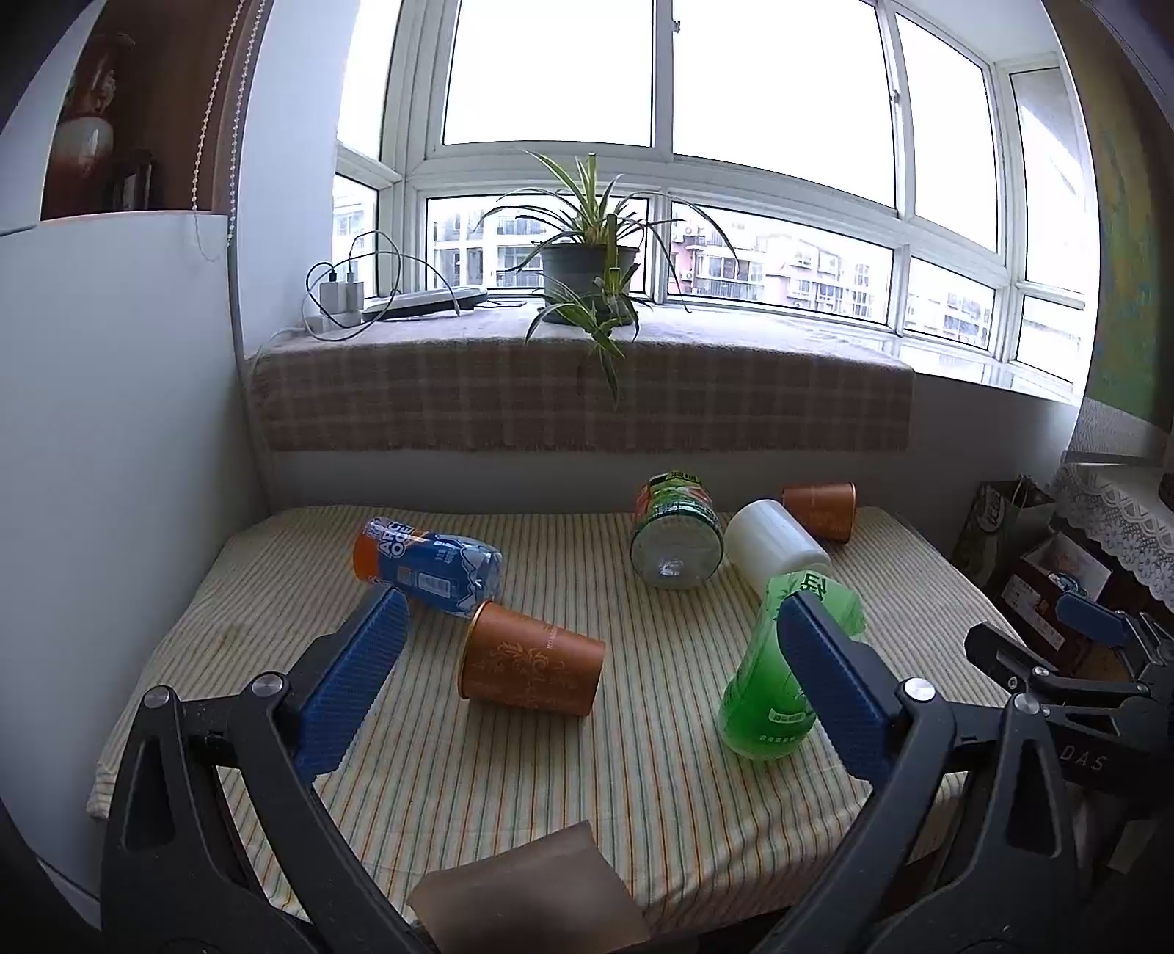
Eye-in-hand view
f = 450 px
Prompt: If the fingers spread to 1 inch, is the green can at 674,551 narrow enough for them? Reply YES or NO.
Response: NO

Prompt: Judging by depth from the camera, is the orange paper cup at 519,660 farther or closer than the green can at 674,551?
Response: closer

